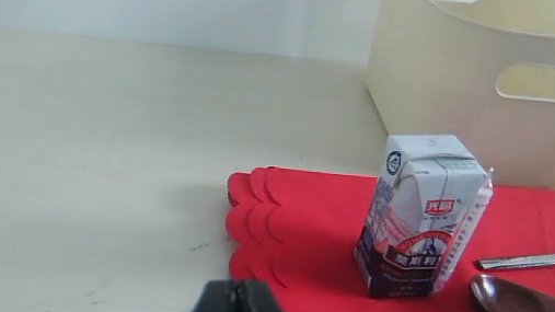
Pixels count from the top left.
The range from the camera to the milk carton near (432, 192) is 11.6 inches.
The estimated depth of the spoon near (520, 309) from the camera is 13.7 inches.
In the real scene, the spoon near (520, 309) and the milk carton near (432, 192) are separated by 4.7 inches, point to point.
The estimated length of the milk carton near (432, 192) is 4.2 inches.
